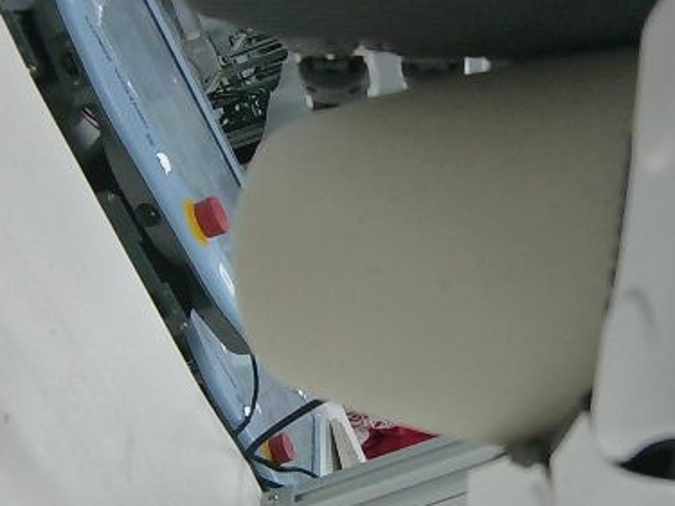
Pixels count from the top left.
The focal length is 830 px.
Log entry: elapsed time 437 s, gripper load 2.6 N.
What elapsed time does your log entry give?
The log entry gives an elapsed time of 437 s.
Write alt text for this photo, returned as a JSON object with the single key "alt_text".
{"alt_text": "A large beige rounded surface fills much of a tilted close-up view, with light blue panels bearing red buttons, black cables and a metal bar behind it."}
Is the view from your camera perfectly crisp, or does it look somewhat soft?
It looks somewhat soft, without crisp fine detail.
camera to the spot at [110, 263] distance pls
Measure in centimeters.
about 48.4 cm
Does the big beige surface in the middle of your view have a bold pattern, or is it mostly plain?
It is mostly plain, with no bold pattern.
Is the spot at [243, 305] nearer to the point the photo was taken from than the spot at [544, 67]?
no
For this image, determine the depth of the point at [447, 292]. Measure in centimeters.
about 10.5 cm
